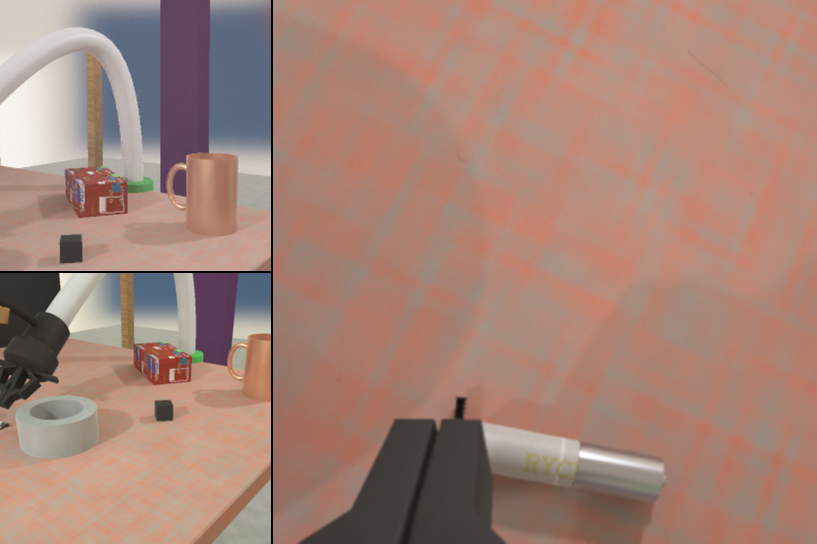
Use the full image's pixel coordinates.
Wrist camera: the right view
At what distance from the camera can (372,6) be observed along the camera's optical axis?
18.4 cm

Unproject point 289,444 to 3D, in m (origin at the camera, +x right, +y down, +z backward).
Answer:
(-0.056, 0.038, -0.157)

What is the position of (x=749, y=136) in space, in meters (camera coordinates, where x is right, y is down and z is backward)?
(0.057, -0.038, -0.186)

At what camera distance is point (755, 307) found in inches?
6.86

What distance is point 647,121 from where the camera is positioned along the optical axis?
0.184 meters

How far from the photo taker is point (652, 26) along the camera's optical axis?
19.1 cm

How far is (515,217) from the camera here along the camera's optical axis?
174mm

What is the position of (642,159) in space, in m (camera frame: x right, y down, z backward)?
(0.026, -0.030, -0.181)

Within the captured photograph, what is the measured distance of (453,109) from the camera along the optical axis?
0.179 meters

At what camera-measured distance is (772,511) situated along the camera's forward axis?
163 millimetres

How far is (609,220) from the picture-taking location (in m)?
0.176

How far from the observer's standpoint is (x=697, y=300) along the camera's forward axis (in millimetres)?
173
